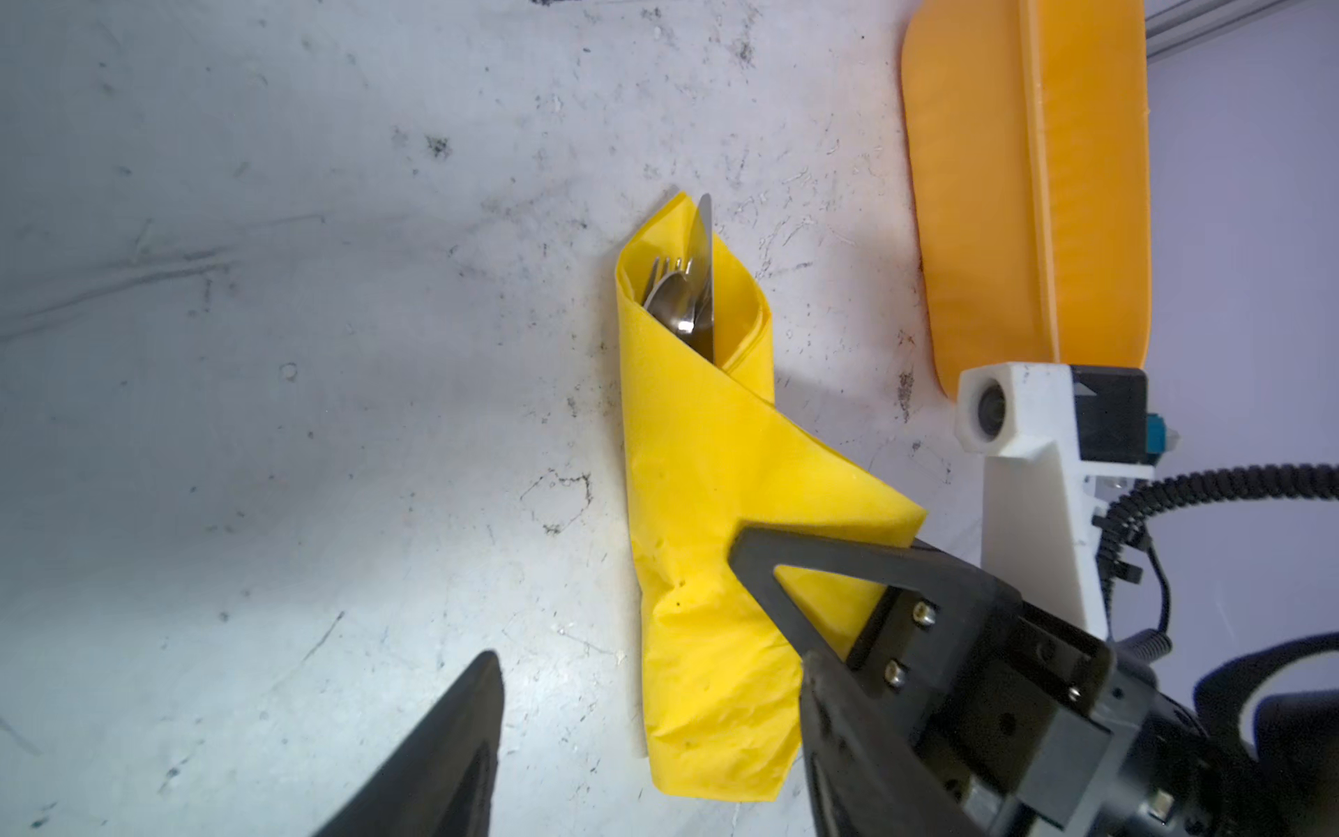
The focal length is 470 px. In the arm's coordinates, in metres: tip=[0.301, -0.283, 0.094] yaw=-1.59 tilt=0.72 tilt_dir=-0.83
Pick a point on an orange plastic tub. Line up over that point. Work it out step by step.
Orange plastic tub: at (1025, 77)
Spot straight below the gripper: (529, 577)
Error right in the image ≈ 0.193 m
Error up in the image ≈ 0.187 m
Image right, in the arm's axes = (cos(yaw), sin(yaw)) = (cos(-1.59), sin(-1.59)) = (-0.019, -1.000)
Image up, in the arm's axes = (-sin(yaw), cos(yaw)) = (1.000, -0.019)
Move = error right × image right + error up × image up = 0.193 × (-0.019, -1.000) + 0.187 × (1.000, -0.019) = (0.183, -0.197) m
New position = tip + move = (0.301, -0.283) + (0.183, -0.197) = (0.484, -0.480) m
Length of the move = √(0.183² + (-0.197)²) = 0.269 m
Lined up already (within 0.02 m)? 0.269 ≥ 0.02, so no
